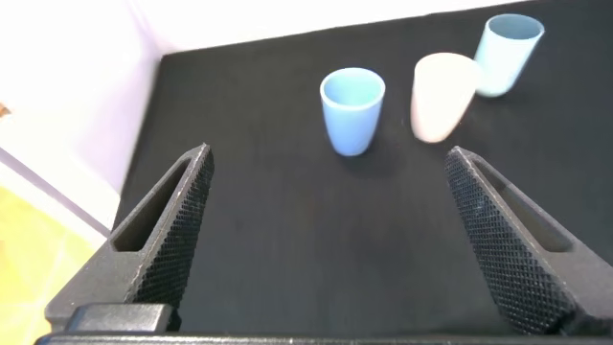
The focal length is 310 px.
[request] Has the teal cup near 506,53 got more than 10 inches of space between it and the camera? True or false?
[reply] true
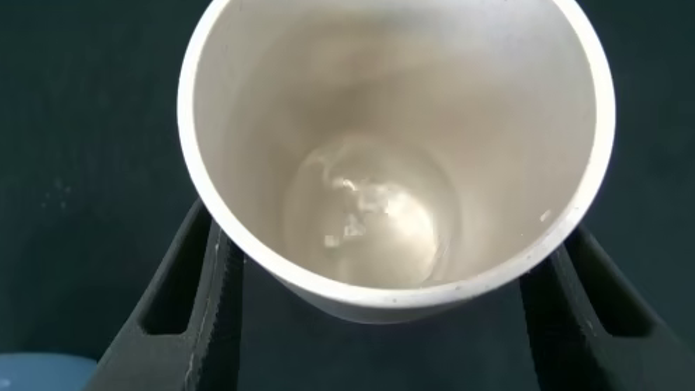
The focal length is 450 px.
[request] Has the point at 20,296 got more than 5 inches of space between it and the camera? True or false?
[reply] true
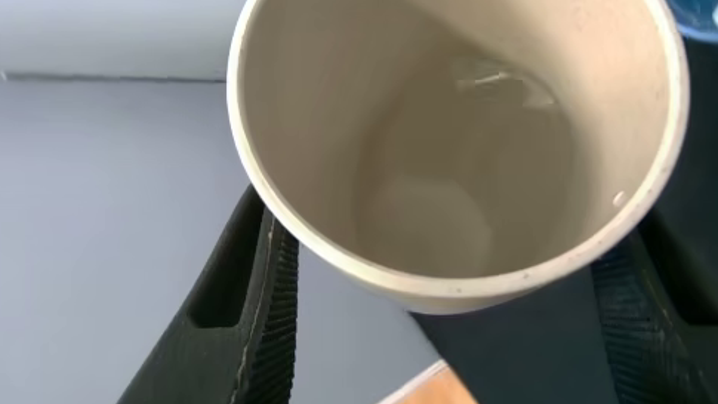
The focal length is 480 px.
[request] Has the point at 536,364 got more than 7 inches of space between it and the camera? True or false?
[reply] true
